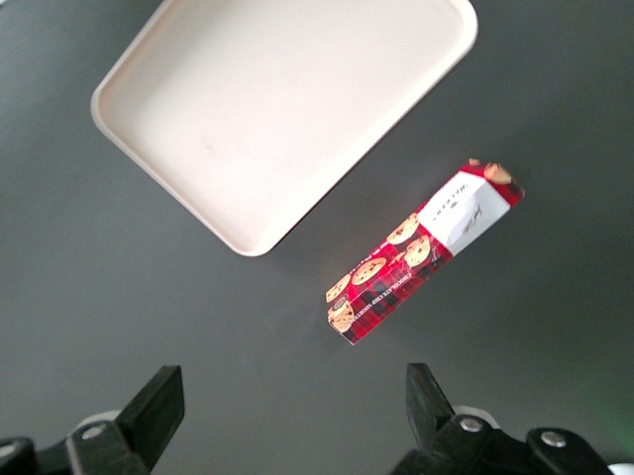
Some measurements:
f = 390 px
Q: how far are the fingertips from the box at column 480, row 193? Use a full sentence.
The straight-line distance between the gripper tips and the box at column 480, row 193 is 294 mm.
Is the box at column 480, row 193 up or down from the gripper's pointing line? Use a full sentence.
For pointing at the box at column 480, row 193, the required vertical shift in the tool frame is up.
